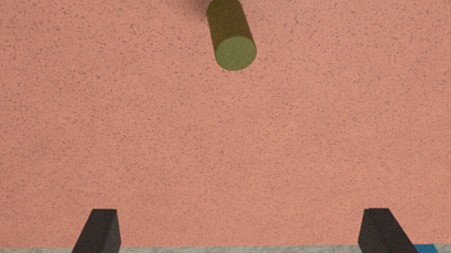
### Point [30, 7], relative to the gripper: left side or right side?
left

### Please check if the fingers are aligned to the cylinder within 3.1 cm. Return a boolean.
true

### left/right distance from the fingertips to point [21, 8]
[cm] Leave out the unit. Use signs: + is left.
+21

### Tell me how much farther the gripper must advance to line up with the cylinder. [cm] Leave out the unit.
23

### In the wrist camera, up or down from the end effector centerline, how far is point [30, 7], in cm? Leave out the unit. Positive means down.
-3

